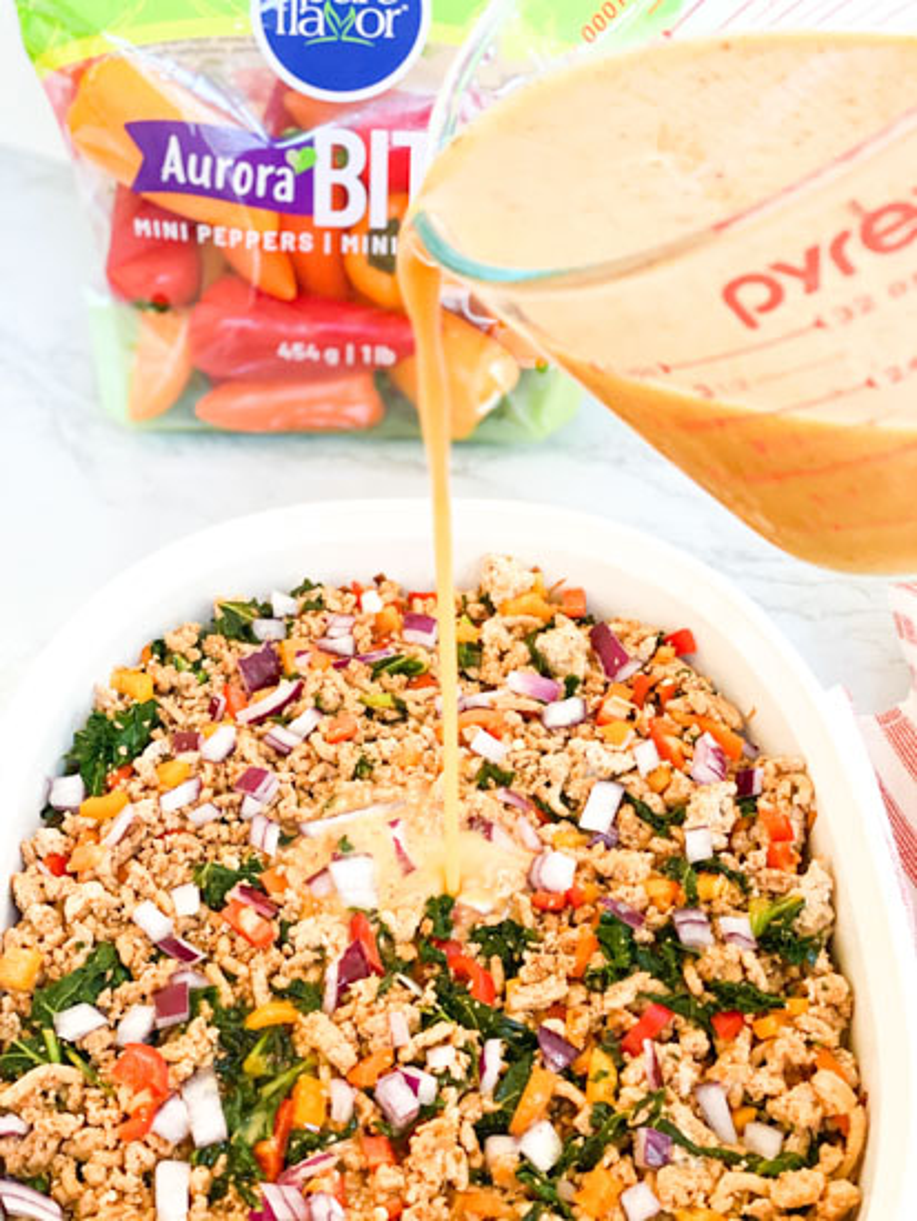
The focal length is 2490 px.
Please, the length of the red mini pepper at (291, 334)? 3.0 in
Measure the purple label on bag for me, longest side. 2.4 in
